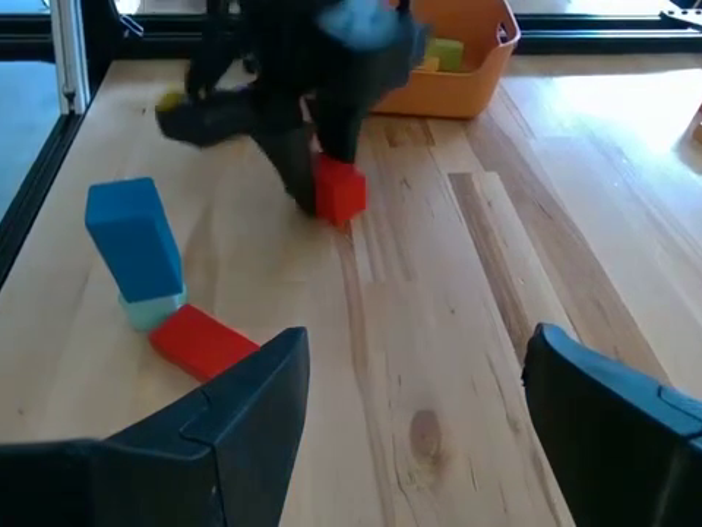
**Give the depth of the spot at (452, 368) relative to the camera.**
10.9 inches

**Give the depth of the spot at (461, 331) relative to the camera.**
11.6 inches

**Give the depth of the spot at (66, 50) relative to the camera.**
17.5 inches

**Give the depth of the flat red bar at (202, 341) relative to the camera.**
10.6 inches

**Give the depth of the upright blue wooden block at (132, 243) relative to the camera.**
9.4 inches

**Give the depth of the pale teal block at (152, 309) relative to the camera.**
10.9 inches

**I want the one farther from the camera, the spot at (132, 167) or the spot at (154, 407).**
the spot at (132, 167)

